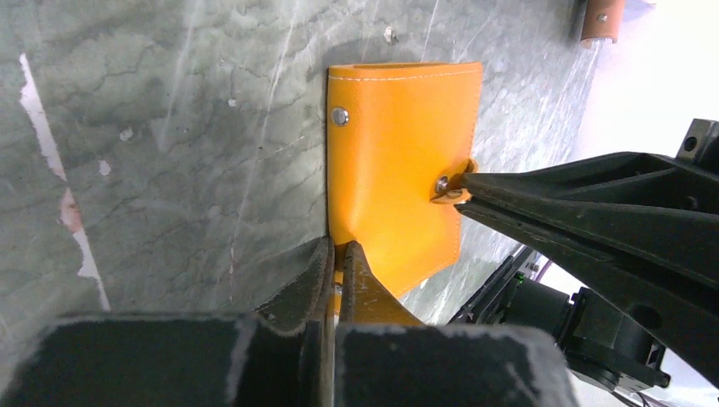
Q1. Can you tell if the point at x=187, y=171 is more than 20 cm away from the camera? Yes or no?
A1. No.

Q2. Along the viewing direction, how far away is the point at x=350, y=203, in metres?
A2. The point at x=350, y=203 sits about 0.138 m away.

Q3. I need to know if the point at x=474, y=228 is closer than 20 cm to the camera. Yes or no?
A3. No.

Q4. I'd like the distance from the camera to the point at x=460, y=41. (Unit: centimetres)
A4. About 19.2 cm.

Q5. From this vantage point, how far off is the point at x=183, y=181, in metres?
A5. It's roughly 0.099 m from the lens.

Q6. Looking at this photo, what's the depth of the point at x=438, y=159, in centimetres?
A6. 15.8 cm, roughly.

